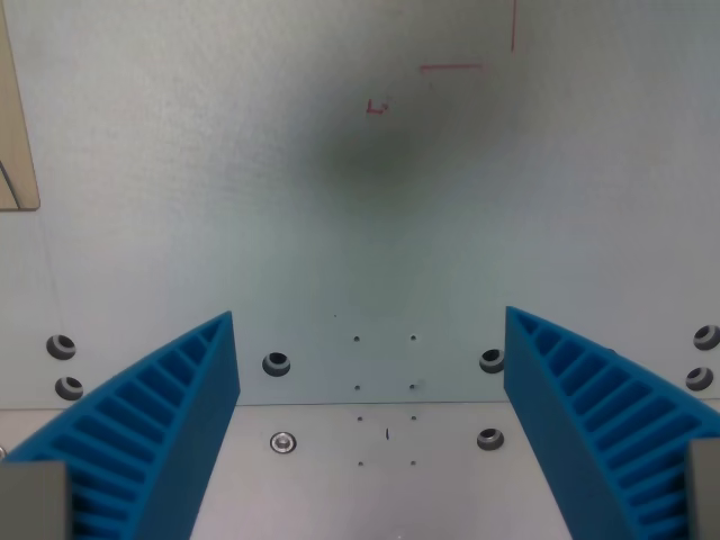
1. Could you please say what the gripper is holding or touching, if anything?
The gripper isn't holding anything; the space between its fingers is empty.
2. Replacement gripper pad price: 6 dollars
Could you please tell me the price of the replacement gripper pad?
6 dollars
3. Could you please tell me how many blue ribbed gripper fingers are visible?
Two fingers
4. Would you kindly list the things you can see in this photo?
A pale metal surface with holes and red marks, a piece of light wood at the left edge, and the blue ribbed gripper fingers.
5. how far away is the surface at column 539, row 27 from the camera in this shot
~36.5 cm.
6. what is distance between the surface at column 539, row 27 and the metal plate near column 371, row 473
~30.6 cm.
